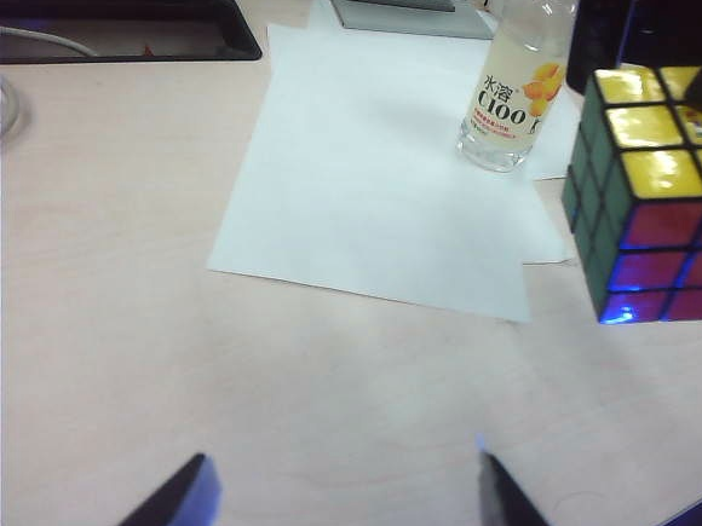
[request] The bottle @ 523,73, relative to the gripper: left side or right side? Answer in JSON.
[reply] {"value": "right"}
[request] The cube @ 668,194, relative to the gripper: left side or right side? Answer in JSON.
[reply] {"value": "right"}
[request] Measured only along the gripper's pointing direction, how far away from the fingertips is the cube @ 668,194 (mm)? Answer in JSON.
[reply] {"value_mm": 64}
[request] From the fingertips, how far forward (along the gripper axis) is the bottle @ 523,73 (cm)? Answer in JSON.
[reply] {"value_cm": 35.0}
